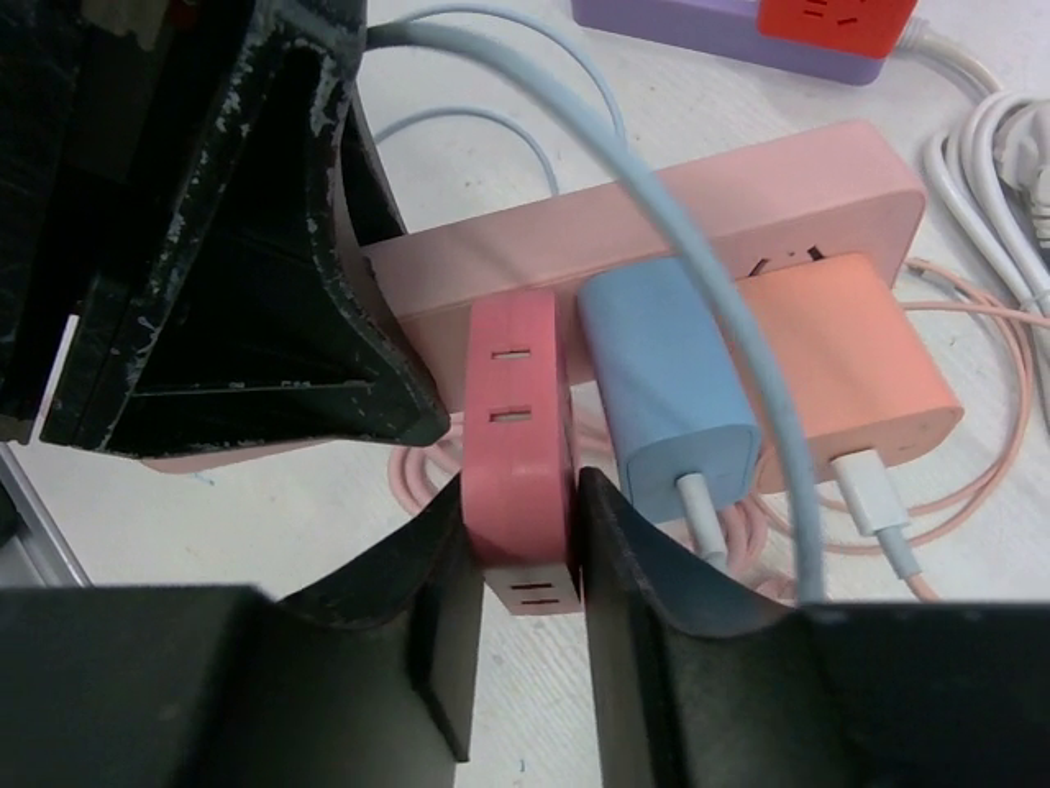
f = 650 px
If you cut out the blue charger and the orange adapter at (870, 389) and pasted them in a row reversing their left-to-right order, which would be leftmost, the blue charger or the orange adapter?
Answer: the orange adapter
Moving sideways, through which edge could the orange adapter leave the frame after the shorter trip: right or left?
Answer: right
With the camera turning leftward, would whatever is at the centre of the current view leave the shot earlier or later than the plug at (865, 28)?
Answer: later
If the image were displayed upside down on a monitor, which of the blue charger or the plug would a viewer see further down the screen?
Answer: the plug
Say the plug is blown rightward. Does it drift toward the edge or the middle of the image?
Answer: the edge
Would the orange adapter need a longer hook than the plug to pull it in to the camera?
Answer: no
